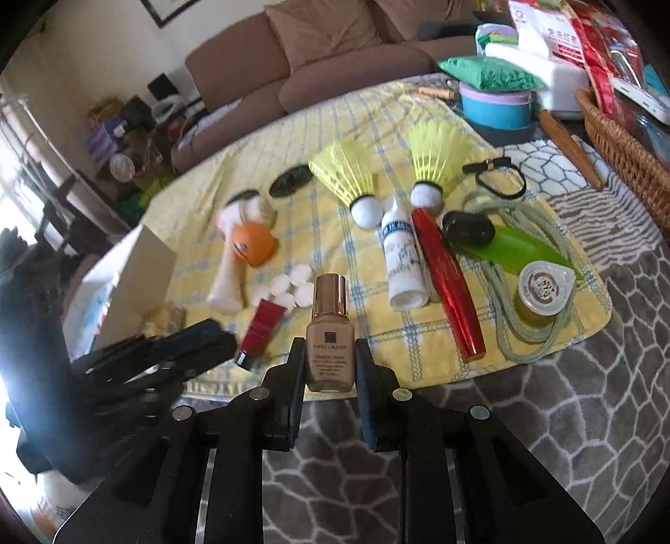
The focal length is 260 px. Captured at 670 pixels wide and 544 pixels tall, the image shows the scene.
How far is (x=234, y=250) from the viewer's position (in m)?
0.235

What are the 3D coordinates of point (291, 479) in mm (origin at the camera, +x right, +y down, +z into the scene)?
(-24, 128, 125)

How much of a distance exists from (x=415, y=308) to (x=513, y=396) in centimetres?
8.6

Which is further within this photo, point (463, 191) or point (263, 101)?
point (263, 101)

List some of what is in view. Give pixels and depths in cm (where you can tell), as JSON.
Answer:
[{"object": "foundation bottle", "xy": [329, 334], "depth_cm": 11.4}, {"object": "yellow cloth", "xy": [377, 125], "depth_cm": 32.3}, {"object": "grey patterned desk", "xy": [565, 418]}]

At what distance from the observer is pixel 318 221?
9.76 inches

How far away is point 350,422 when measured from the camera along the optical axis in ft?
0.450

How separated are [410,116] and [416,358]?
1.084ft

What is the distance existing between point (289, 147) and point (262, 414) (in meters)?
0.415

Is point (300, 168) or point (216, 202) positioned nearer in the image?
point (300, 168)

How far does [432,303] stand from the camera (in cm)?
15.9

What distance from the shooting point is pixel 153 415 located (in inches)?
3.18

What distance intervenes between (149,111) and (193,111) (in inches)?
16.84

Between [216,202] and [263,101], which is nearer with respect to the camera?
[216,202]

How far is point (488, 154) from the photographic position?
0.690 ft

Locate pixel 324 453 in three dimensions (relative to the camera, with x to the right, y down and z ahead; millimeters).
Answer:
(-3, 107, 130)

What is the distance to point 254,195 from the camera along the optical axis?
0.325 metres

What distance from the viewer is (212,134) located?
3.002 feet
